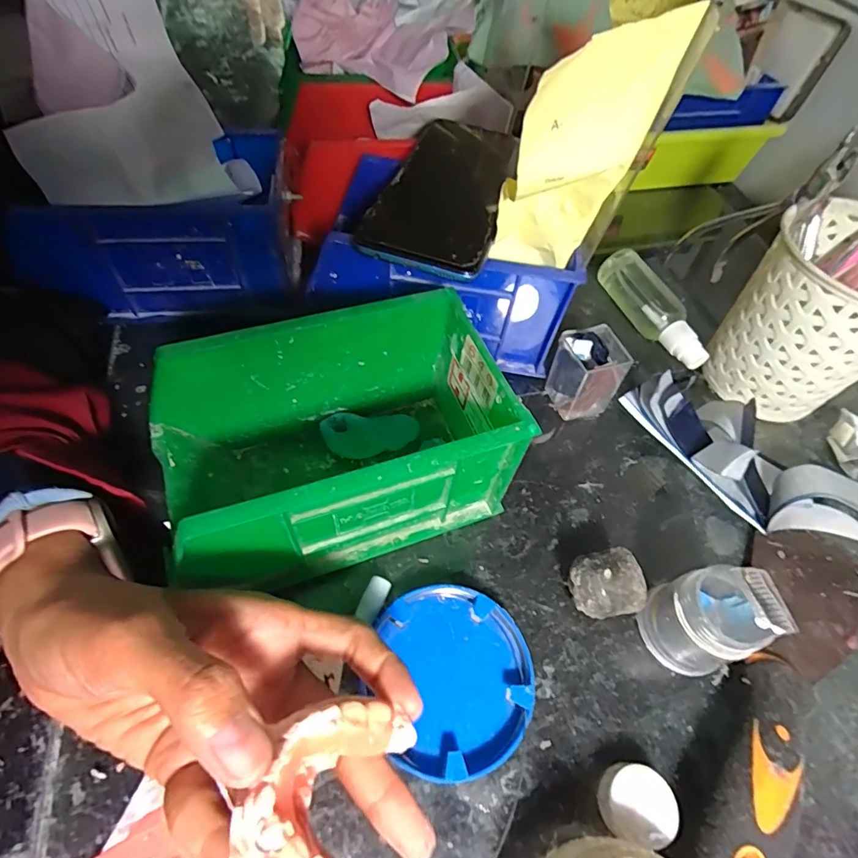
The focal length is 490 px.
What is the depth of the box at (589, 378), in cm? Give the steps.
Edges: (590, 327), (590, 418)
Real size: about 5.9 cm
Apparent size = 418 - 327 = 91 px
Depth = focal length * real size / apparent size = 490 * 5.9 / 91 = 31.8 cm
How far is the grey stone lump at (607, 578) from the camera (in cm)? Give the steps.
Edges: (567, 583), (646, 583)
Real size: about 4.1 cm
Apparent size = 646 - 567 = 79 px
Depth = focal length * real size / apparent size = 490 * 4.1 / 79 = 25.4 cm
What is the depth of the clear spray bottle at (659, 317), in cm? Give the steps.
Edges: (610, 255), (701, 366)
Real size: about 11.2 cm
Apparent size = sqrt((701 - 610)^2 + (366 - 255)^2) = 144 px
Depth = focal length * real size / apparent size = 490 * 11.2 / 144 = 38.1 cm
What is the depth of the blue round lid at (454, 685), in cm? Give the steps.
Edges: (454, 584), (454, 784)
Real size: about 9.5 cm
Apparent size = 784 - 584 = 200 px
Depth = focal length * real size / apparent size = 490 * 9.5 / 200 = 23.3 cm
